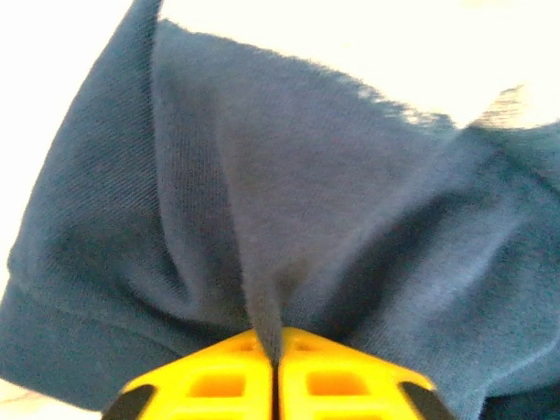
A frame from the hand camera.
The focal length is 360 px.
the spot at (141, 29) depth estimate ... 81 mm
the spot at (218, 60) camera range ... 77 mm
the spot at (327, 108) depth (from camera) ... 77 mm
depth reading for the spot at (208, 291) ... 86 mm
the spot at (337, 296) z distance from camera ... 88 mm
